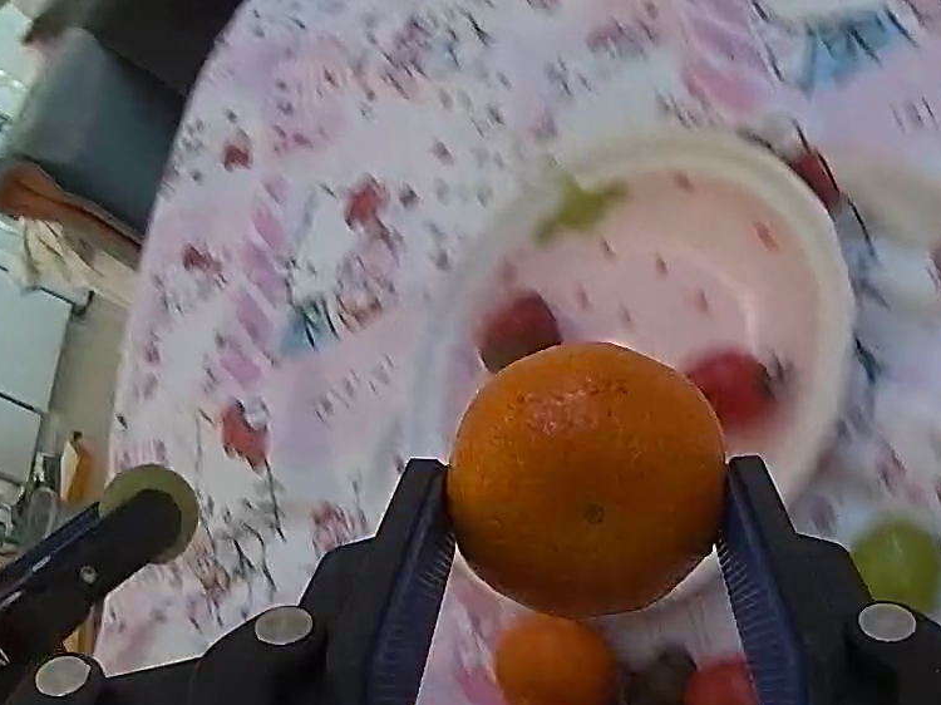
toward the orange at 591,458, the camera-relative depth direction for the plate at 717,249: closer
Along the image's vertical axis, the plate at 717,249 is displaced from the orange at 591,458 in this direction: up.
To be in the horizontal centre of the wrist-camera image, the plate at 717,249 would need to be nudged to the left.
